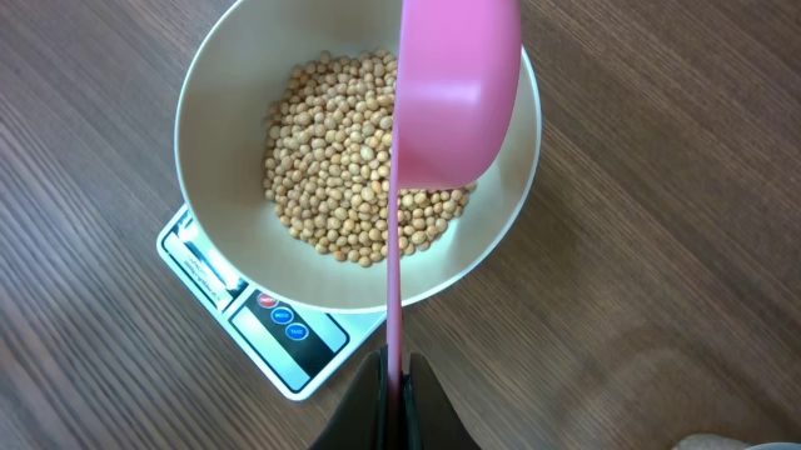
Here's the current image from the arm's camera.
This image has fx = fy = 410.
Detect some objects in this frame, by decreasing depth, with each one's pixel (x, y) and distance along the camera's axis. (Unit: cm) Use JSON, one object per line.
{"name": "white digital kitchen scale", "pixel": [297, 349], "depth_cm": 26.1}
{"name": "white bowl", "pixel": [244, 64], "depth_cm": 21.5}

